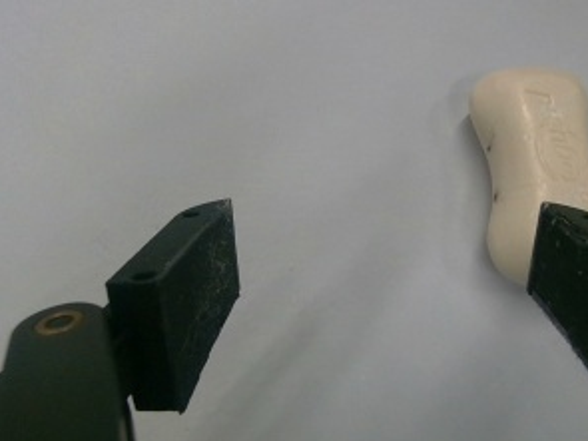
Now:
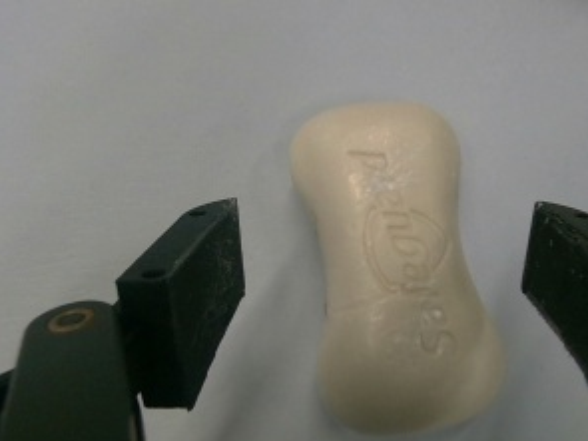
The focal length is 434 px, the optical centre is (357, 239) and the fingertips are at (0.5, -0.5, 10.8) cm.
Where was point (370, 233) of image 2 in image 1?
[539, 141]
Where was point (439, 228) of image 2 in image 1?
[585, 145]
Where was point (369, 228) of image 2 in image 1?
[539, 138]
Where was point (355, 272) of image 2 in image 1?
[528, 164]
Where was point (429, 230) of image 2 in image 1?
[579, 145]
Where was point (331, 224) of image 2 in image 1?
[508, 136]
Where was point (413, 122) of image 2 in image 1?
[567, 79]
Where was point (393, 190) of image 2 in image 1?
[555, 117]
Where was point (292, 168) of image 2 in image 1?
[472, 103]
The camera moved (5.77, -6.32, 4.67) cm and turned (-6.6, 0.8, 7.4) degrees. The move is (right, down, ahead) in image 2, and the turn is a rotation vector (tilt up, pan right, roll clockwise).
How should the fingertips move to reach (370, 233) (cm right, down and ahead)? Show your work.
Same point in image 1: (539, 141)
Lens distortion: small
Corrected for the turn = (539, 141) rotated by (6.6, -0.8, -7.4) degrees = (521, 64)
Disparity in y = 64 − 233 = -169 px
Pixels from centre = 64 − 239 = -175 px
Depth = (focal length × move down − pixels from centre × move ahead) / disparity = (434 × (-6.32) − (-175) × 4.67) / (-169) = (-2742.88 − (-817.25)) / (-169) = -1925.63 / (-169) = 11.4 cm
Right of the camera = (x − centre x) × depth / focal length = (370 − 357) × 11.4 / 434 = 0.3 cm
Down from the camera = (y − centre y) × depth / focal length = (233 − 239) × 11.4 / 434 = -0.2 cm
From the fingertips = (right, down, depth) − fingertips = (0.3, -0.2, 11.4) − (0.5, -0.5, 10.8) = (-0.2, 0.3, 0.6) cm
Would closing now pinch that exact spot? maybe
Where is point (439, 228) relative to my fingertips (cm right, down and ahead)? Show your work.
Same point in image 1: (585, 145)
Lens distortion: small
Corrected for the turn = (585, 145) rotated by (6.6, -0.8, -7.4) degrees = (568, 63)
Disparity in y = 63 − 228 = -165 px
Pixels from centre = 63 − 239 = -176 px
Depth = (focal length × move down − pixels from centre × move ahead) / disparity = (434 × (-6.32) − (-176) × 4.67) / (-165) = (-2742.88 − (-821.92)) / (-165) = -1920.96 / (-165) = 11.6 cm
Right of the camera = (x − centre x) × depth / focal length = (439 − 357) × 11.6 / 434 = 2.2 cm
Down from the camera = (y − centre y) × depth / focal length = (228 − 239) × 11.6 / 434 = -0.3 cm
From the fingertips = (right, down, depth) − fingertips = (2.2, -0.3, 11.6) − (0.5, -0.5, 10.8) = (1.7, 0.2, 0.8) cm
Would closing now pinch that exact spot? maybe
